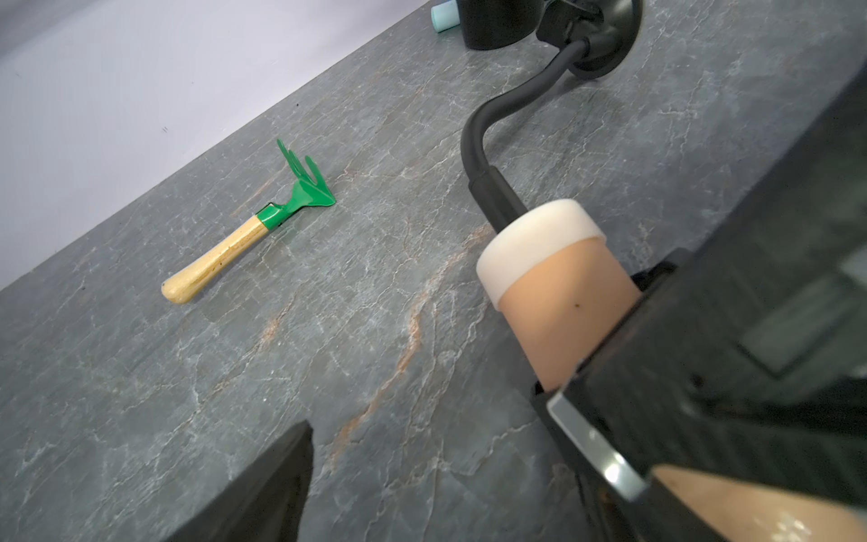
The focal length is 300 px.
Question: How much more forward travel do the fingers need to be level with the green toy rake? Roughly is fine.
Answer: 212 mm

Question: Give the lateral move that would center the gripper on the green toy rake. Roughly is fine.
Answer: 114 mm to the left

